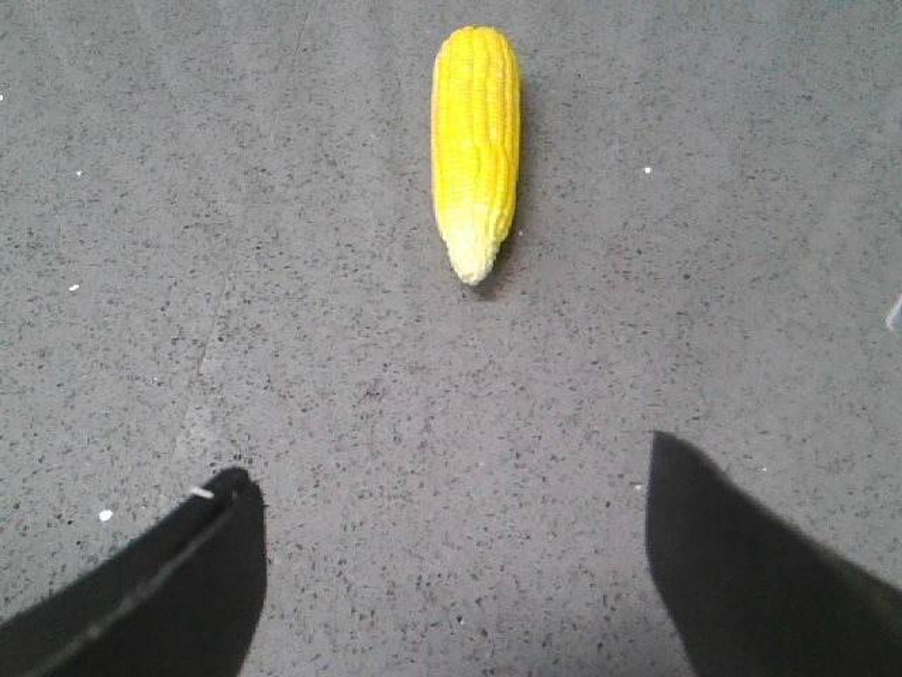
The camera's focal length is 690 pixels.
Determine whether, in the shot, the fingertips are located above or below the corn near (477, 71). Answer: Below.
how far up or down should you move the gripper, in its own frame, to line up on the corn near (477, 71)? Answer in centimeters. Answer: Up by 6.6 cm.
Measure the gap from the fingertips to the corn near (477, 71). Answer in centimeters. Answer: 32.0 cm.
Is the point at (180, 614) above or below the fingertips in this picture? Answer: Below.
